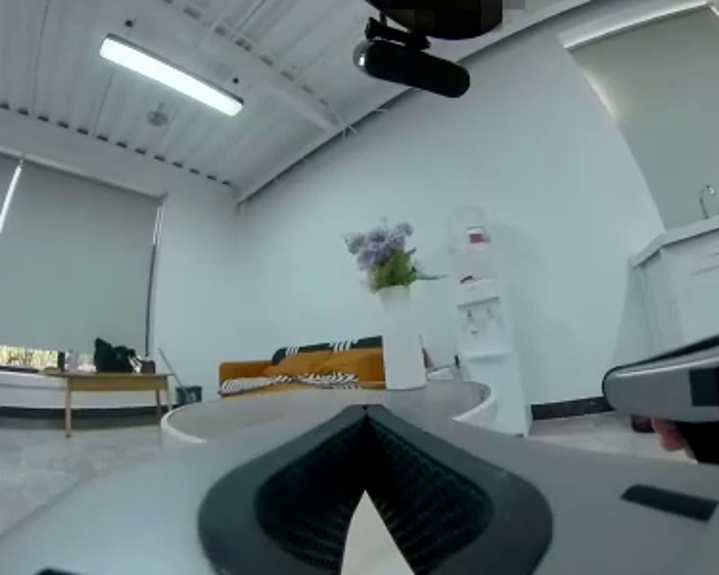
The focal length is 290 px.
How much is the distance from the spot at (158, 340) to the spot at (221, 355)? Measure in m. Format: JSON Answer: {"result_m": 0.74}
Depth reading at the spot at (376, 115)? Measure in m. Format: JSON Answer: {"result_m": 2.42}
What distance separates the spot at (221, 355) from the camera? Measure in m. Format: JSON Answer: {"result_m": 3.19}
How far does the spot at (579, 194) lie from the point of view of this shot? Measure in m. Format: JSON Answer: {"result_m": 1.42}
